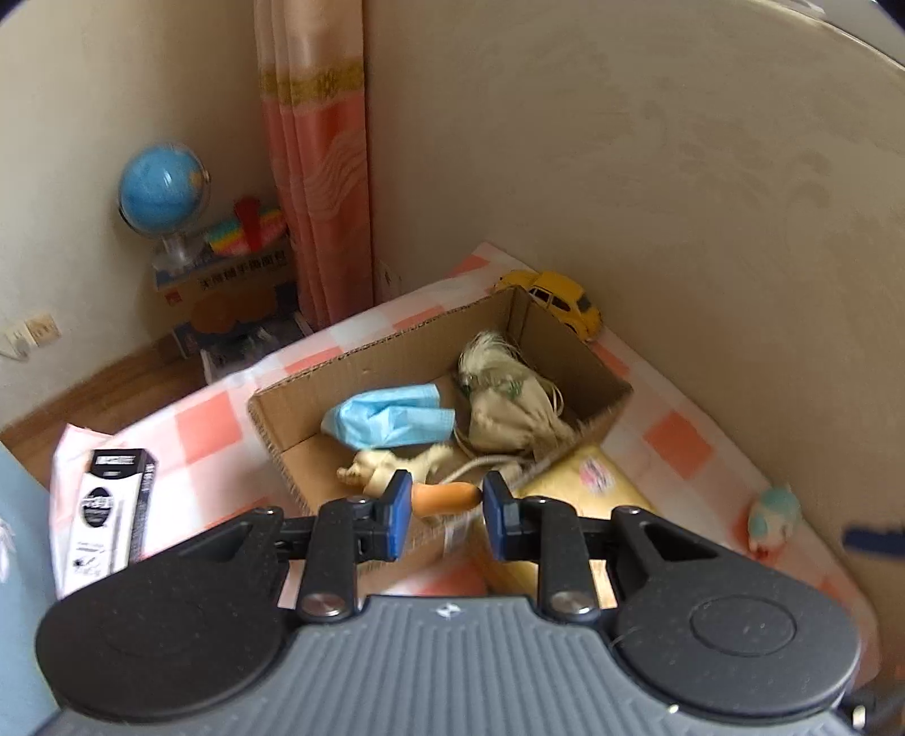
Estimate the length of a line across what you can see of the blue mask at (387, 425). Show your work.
True span ≈ 3.9 cm
Edges: (384, 389), (390, 446)
Span in the image = √((390 − 384)² + (446 − 389)²) = 57 px
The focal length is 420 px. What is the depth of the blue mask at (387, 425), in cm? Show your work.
Distance from the camera = focal length × true span / span in the image = 420 × 3.9 / 57 = 28.7 cm
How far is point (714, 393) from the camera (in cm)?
33.8
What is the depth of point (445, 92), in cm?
46.2
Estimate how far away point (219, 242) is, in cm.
84.0
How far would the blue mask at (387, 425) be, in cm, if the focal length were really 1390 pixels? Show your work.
Distance from the camera = focal length × true span / span in the image = 1390 × 3.9 / 57 = 95.1 cm
